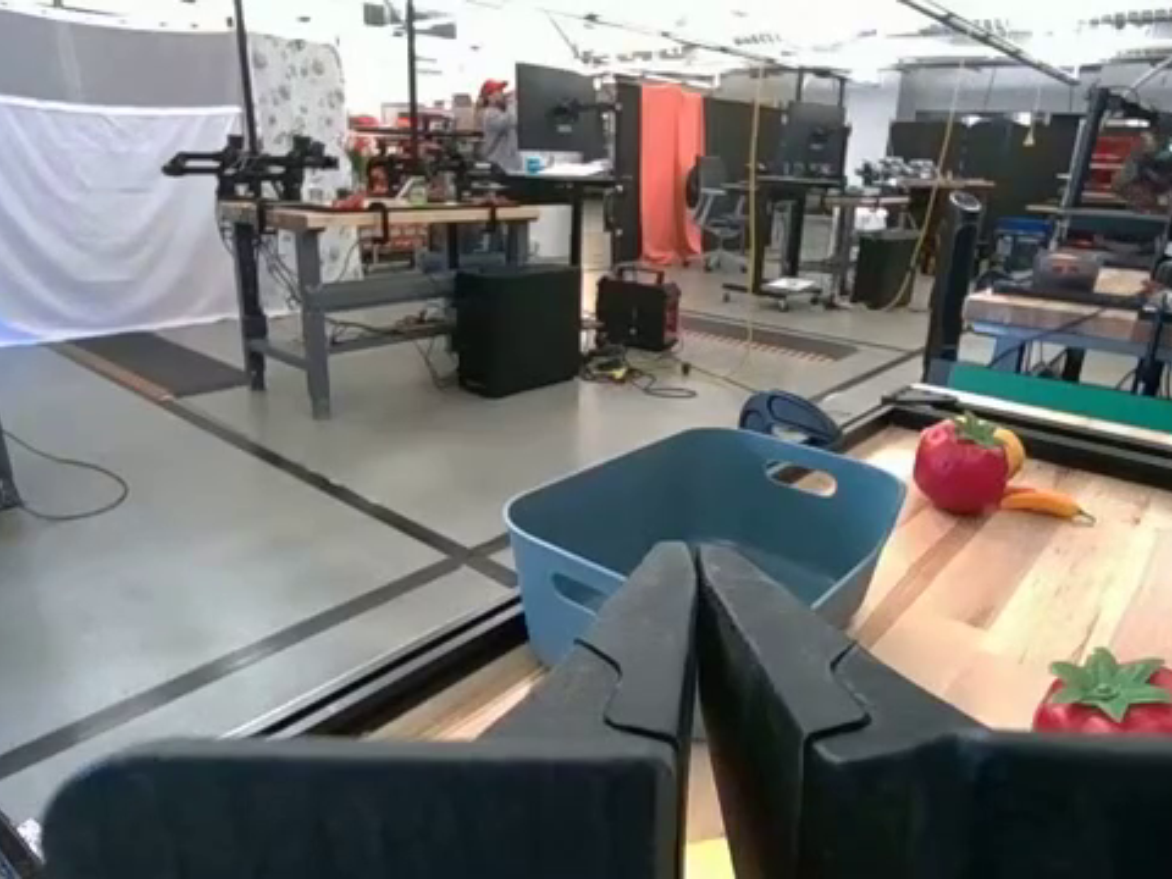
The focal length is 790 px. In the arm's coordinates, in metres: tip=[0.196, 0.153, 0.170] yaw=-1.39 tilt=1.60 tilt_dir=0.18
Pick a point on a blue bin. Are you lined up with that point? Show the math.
Blue bin: pixel (689, 489)
Spot straight below the gripper: below the image
Error right in the image ~ 0.030 m
Error up in the image ~ 0.376 m
Image right, in the arm's axes = (cos(yaw), sin(yaw)) = (cos(-1.39), sin(-1.39)) = (0.180, -0.984)
Image up, in the arm's axes = (-sin(yaw), cos(yaw)) = (0.984, 0.180)
Move = error right * image right + error up * image up = 0.030 * (0.180, -0.984) + 0.376 * (0.984, 0.180) = (0.375, 0.038) m
Target = tip + move = (0.196, 0.153) + (0.375, 0.038) = (0.571, 0.191) m
Distance to move = sqrt(0.375**2 + 0.038**2) = 0.377 m
Lined up (within 0.02 m)? 0.377 >= 0.02, so no
